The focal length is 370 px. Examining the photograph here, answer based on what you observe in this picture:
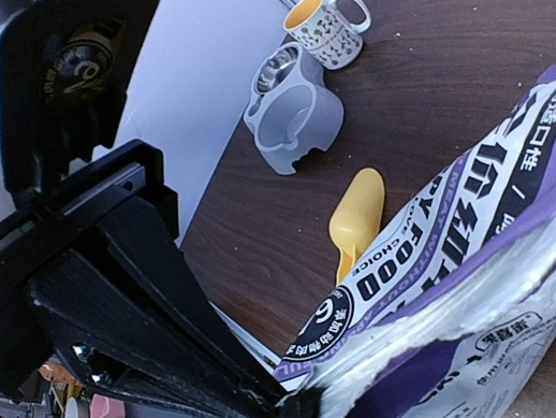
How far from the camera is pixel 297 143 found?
53.4 centimetres

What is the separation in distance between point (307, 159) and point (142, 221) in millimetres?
478

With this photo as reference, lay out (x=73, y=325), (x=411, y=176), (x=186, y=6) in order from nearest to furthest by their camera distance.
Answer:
(x=73, y=325)
(x=411, y=176)
(x=186, y=6)

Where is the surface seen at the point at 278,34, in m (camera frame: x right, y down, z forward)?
(-0.005, -0.456, 0.884)

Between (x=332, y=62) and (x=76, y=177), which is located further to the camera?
(x=332, y=62)

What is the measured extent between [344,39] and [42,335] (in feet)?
1.947

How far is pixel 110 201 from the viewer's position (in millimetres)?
109

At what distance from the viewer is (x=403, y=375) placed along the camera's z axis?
0.294ft

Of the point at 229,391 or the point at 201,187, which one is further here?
the point at 201,187

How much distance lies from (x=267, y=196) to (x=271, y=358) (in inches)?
10.43

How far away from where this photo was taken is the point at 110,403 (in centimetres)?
63.6

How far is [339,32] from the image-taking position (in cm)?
54.7

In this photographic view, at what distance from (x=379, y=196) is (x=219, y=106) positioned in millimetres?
523

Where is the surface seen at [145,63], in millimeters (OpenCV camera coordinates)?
(-288, -308, 706)

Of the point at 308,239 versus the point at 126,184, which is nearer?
the point at 126,184

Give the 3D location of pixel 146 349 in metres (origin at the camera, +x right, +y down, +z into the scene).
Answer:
(-0.035, 0.036, 0.086)

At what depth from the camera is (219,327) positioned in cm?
9.9

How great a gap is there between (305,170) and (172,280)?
0.474m

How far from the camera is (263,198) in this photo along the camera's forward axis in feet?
2.005

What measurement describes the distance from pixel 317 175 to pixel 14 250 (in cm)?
47.6

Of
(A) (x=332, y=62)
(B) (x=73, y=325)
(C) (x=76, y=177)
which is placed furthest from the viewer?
(A) (x=332, y=62)

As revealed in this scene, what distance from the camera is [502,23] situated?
0.389 m

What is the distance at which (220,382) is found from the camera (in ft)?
0.297
